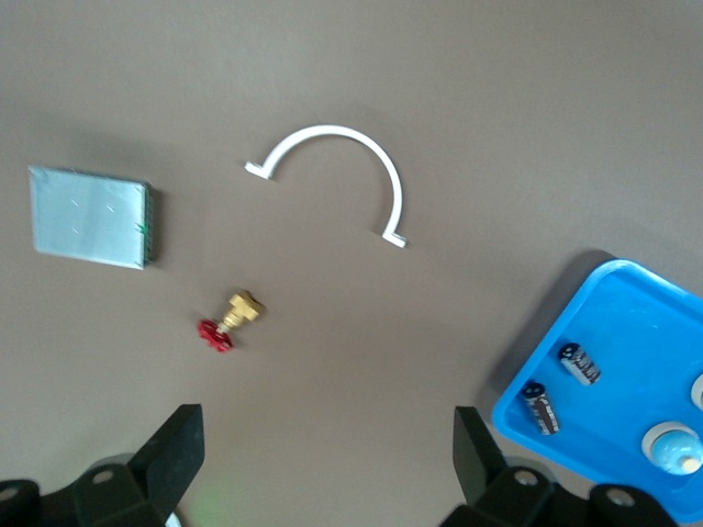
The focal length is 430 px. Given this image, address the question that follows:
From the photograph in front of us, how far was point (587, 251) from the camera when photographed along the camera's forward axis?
50.4cm

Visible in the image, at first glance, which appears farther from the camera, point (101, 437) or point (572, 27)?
point (101, 437)

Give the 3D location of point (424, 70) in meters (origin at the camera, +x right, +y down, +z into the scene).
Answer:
(0.075, -0.214, 0.460)

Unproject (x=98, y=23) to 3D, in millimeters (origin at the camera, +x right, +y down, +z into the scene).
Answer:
(-281, -268, 462)

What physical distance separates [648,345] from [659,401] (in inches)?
3.29

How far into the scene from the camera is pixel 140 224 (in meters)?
0.483

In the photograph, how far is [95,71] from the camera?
1.561 ft

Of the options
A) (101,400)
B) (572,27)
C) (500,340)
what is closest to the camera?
(572,27)

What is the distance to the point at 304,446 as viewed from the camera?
59.5cm

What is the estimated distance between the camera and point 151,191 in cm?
51.0

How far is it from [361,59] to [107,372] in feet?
1.709

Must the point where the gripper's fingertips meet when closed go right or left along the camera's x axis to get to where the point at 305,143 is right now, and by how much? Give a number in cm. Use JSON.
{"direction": "left", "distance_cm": 4.6}

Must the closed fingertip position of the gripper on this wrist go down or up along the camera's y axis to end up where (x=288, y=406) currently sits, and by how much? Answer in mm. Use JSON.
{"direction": "down", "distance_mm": 127}

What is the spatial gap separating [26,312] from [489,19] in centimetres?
67.0

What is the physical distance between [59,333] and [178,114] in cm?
33.7

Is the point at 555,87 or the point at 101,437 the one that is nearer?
the point at 555,87

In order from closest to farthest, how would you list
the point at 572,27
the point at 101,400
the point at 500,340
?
the point at 572,27, the point at 500,340, the point at 101,400

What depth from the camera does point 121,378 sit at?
580mm

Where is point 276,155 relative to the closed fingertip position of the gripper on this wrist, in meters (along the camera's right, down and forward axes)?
(-0.076, -0.187, 0.304)

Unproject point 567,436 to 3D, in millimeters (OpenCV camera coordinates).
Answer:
(282, 223, 560)

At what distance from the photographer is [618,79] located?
0.453 metres

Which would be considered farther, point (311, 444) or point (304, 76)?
point (311, 444)

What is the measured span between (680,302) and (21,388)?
0.858 metres

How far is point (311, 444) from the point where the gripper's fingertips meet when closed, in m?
0.470

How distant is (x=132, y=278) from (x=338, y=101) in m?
0.339

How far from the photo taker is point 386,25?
0.450 metres

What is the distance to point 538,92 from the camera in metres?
0.460
